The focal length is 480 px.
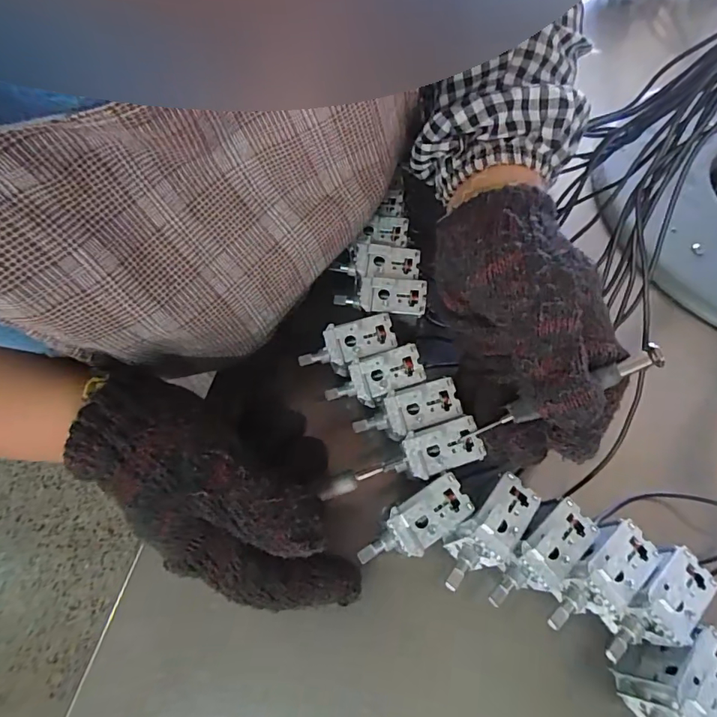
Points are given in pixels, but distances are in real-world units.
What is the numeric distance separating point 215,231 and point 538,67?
203 mm

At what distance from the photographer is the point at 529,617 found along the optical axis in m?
0.50

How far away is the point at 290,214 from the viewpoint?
0.788 feet

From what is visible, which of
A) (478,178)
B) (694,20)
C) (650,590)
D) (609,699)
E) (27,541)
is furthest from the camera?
(27,541)

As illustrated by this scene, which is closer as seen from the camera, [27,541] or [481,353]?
[481,353]

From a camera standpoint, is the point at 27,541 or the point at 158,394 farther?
the point at 27,541

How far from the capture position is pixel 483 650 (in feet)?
1.63

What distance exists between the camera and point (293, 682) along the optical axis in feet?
1.55

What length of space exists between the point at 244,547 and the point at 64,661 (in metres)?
1.17

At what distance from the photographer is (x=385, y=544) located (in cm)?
23.2

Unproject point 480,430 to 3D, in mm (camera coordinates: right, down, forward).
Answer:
(61, 35, 236)

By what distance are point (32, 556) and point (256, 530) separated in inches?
49.01

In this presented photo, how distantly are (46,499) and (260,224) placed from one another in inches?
50.45

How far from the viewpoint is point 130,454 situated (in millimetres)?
210

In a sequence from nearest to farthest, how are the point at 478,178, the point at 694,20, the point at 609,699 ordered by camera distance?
the point at 478,178 < the point at 609,699 < the point at 694,20

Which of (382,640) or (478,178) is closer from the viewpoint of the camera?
(478,178)

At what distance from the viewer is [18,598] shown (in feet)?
3.65

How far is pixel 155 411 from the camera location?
22.2cm

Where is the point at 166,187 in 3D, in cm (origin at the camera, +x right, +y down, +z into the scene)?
(-8.1, -7.4, 20.3)

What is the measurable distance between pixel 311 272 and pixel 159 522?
0.14 meters

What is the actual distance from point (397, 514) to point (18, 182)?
19.4 cm

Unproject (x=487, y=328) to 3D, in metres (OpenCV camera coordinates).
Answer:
(0.068, -0.017, 0.247)

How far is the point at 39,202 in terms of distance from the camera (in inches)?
6.79
